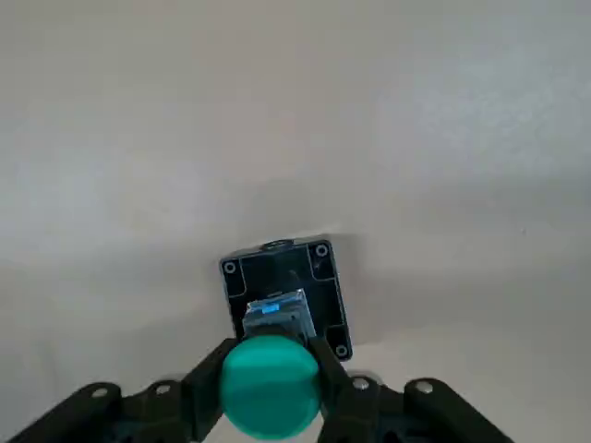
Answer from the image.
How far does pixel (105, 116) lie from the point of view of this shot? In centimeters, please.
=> That's 25.7 cm.
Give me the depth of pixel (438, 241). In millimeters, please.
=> 242 mm from the camera.
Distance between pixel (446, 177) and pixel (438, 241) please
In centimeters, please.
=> Looks like 4.3 cm.
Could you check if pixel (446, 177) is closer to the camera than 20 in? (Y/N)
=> Y
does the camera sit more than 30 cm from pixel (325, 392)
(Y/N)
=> N
